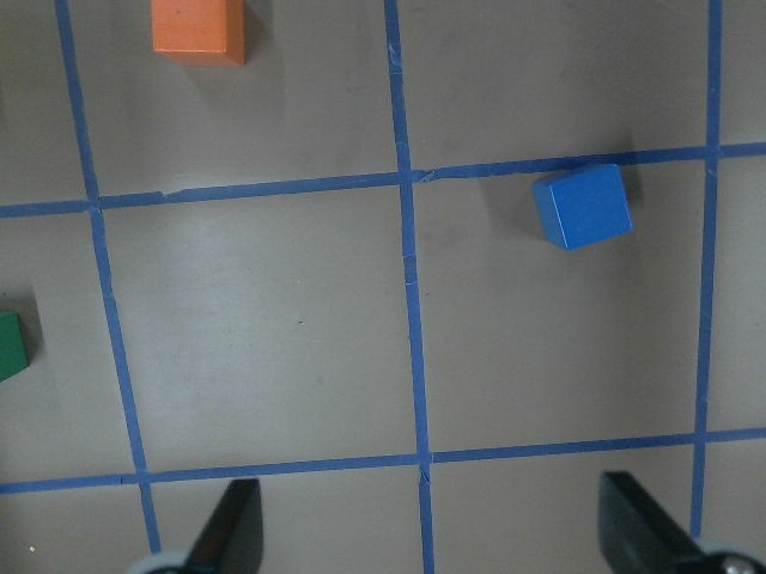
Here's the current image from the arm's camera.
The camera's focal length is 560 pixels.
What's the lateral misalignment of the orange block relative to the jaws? left 13.6 centimeters
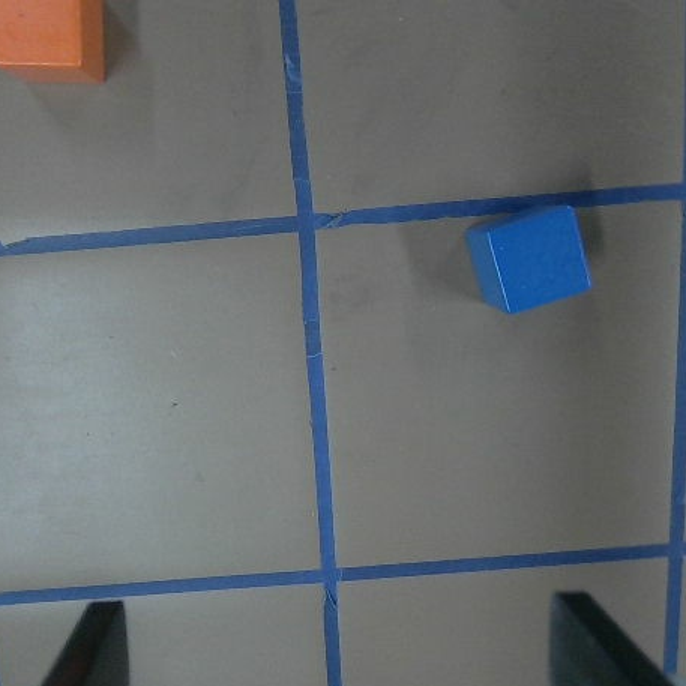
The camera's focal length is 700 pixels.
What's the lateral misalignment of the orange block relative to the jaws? left 13.8 centimeters
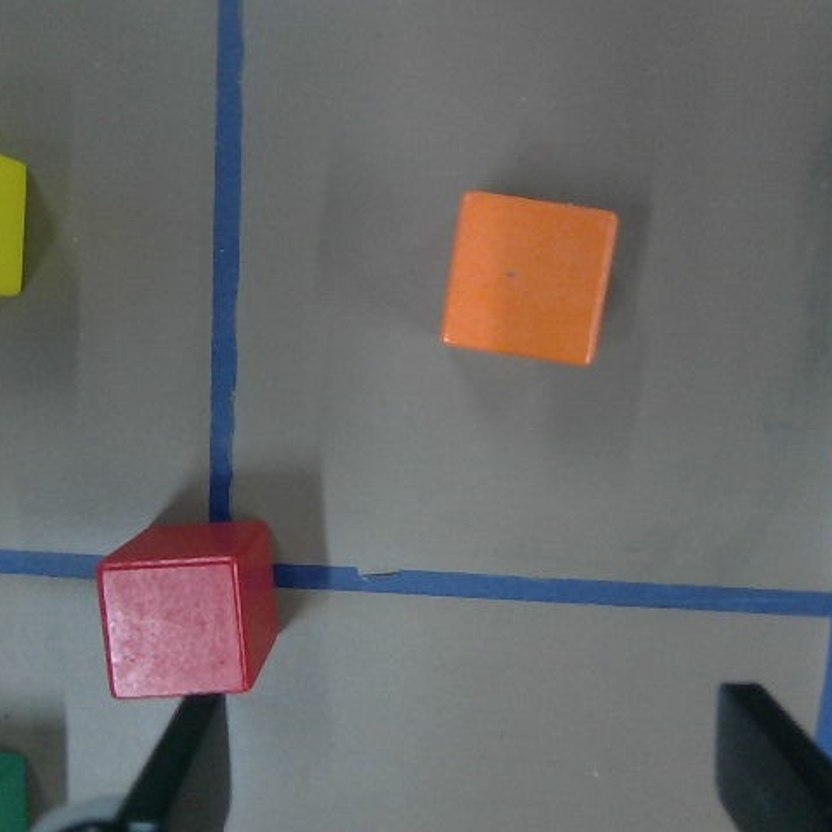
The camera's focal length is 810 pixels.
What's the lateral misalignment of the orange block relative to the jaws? right 2.6 centimeters
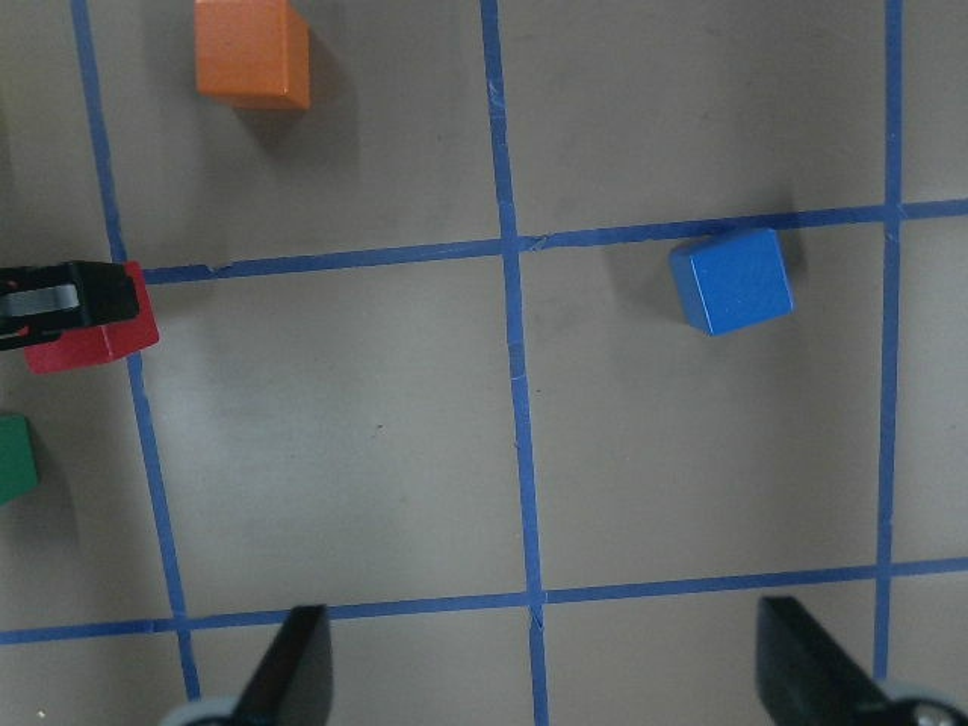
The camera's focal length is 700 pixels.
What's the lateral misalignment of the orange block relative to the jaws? left 13.8 centimeters
